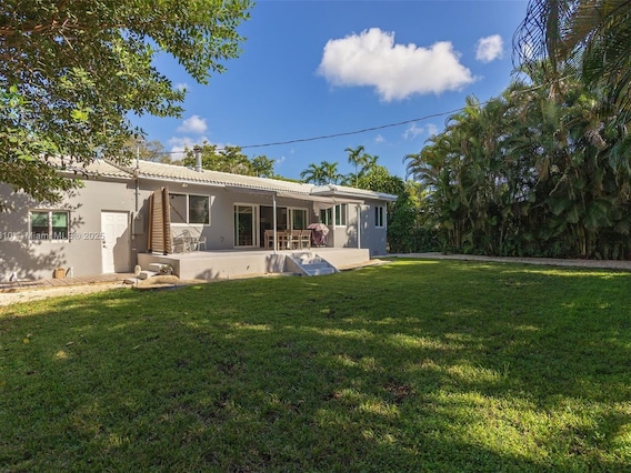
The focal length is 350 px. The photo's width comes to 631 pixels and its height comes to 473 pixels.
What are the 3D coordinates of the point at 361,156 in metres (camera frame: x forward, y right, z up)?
(37.81, 5.00, 8.68)

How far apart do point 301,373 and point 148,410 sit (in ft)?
5.15

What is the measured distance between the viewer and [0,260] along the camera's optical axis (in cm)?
1081

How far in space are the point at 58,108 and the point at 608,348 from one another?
10054mm

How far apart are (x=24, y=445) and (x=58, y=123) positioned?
20.4 feet

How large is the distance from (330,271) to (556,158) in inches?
481

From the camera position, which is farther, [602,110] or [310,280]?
[310,280]

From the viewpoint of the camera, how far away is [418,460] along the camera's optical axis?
254cm

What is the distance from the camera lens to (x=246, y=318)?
639 centimetres

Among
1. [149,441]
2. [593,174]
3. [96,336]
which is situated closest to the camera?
[149,441]

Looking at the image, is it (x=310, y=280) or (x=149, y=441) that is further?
(x=310, y=280)

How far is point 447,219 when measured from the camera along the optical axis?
20.9 m

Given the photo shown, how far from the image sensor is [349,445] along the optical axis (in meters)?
2.72

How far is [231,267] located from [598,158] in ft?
52.7

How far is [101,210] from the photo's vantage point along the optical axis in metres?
12.5

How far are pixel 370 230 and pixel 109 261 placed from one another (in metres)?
14.3

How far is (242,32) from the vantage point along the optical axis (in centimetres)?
753

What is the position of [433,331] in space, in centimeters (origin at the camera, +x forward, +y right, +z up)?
(546, 185, -148)

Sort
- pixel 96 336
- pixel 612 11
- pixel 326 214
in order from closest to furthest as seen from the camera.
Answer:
pixel 612 11 < pixel 96 336 < pixel 326 214

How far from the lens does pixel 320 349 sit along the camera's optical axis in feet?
15.4

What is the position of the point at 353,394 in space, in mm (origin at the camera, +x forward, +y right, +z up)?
(3501, 385, -1580)

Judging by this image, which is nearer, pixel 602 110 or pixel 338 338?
pixel 338 338

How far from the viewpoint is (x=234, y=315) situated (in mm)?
6561
